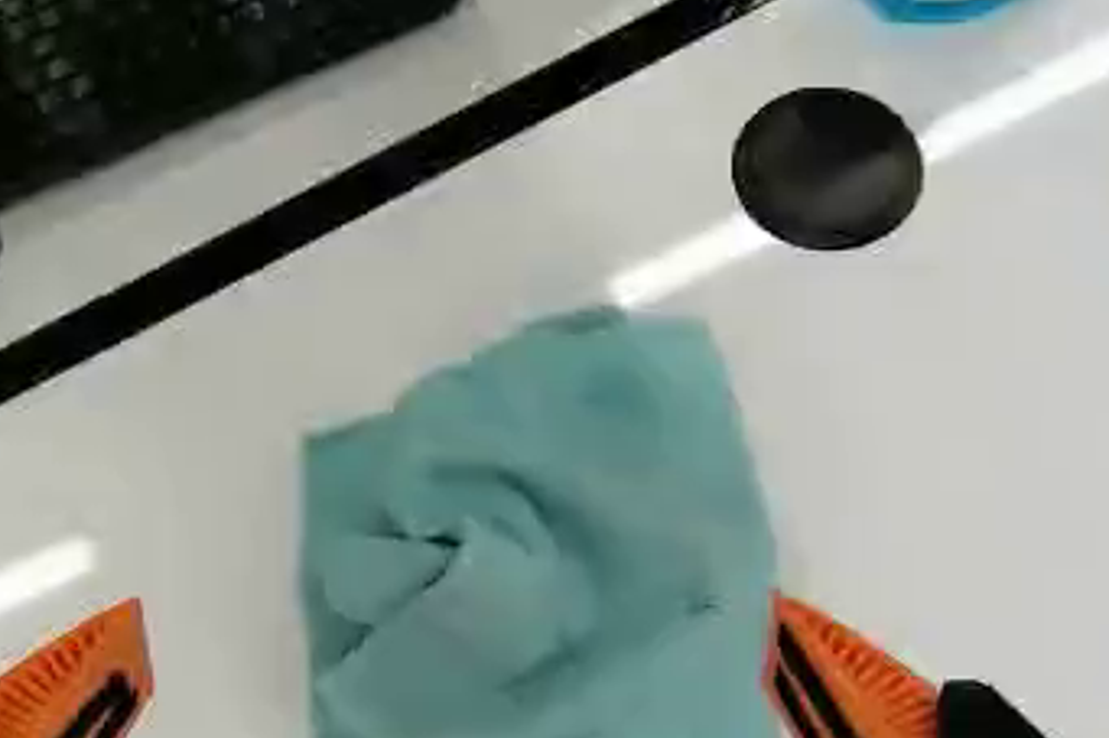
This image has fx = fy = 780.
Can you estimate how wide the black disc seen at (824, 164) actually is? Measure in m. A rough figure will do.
0.09 meters
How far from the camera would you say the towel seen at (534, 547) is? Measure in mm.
309 millimeters
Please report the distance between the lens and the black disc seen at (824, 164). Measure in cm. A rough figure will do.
39 centimeters
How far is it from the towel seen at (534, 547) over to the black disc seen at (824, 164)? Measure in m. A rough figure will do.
0.25 meters
